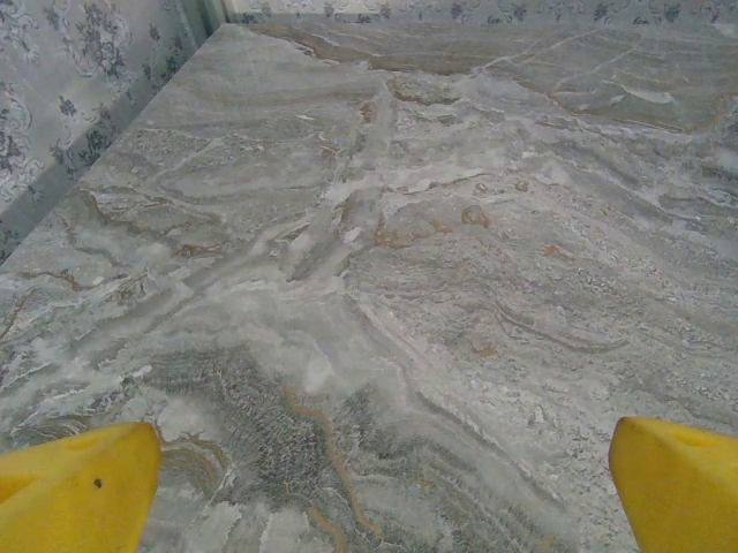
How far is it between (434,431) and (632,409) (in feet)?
0.232

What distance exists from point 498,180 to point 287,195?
11.3 centimetres

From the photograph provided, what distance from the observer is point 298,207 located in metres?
0.239

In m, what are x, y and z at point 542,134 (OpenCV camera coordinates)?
(0.098, -0.083, 0.262)

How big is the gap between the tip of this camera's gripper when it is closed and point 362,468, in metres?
0.068

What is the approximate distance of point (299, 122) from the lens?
29.0 cm

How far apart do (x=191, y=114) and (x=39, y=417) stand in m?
0.214

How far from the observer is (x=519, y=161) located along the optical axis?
248 mm

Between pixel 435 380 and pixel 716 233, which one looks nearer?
pixel 435 380

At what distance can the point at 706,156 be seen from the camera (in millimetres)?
239

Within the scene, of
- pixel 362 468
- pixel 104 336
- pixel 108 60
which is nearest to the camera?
pixel 362 468

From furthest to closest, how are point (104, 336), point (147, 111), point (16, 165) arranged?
point (147, 111), point (16, 165), point (104, 336)

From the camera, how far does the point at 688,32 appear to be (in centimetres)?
32.2

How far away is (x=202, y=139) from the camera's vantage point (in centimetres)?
28.8

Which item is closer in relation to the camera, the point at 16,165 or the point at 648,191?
the point at 648,191

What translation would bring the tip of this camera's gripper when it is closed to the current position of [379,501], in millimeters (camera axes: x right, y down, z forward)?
(0, 38, 54)

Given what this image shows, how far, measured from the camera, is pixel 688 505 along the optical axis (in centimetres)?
7.0

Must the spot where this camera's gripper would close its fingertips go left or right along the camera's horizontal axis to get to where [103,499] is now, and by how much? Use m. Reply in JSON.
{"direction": "left", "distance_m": 0.048}

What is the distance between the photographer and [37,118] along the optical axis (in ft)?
0.953

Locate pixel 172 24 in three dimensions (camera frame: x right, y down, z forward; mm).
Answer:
(-181, -226, 400)

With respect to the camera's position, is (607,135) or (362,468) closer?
(362,468)

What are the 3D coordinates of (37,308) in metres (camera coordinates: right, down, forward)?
(-0.158, 0.015, 0.210)

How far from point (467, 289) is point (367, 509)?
0.317 feet

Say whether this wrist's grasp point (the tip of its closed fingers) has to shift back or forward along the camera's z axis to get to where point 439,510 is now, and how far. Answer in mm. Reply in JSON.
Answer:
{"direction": "forward", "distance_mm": 50}

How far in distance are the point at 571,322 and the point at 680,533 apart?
0.116 metres

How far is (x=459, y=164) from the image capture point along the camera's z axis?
25.1 cm
